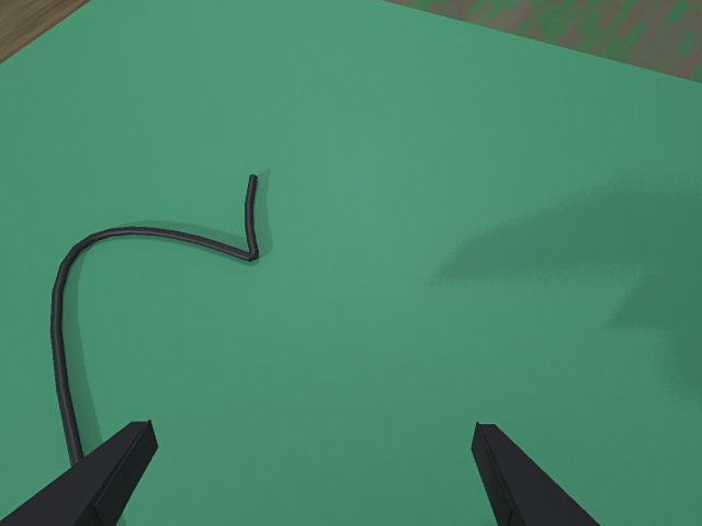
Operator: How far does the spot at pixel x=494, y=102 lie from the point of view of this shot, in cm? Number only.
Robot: 22.8
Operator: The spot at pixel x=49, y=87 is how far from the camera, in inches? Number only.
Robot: 12.6
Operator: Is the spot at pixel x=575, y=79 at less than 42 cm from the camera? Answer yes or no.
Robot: Yes.
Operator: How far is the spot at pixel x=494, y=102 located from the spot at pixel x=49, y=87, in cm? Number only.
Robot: 37.8
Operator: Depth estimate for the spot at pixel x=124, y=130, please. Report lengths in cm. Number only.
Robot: 27.6
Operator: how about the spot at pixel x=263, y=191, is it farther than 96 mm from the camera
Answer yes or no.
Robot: Yes.
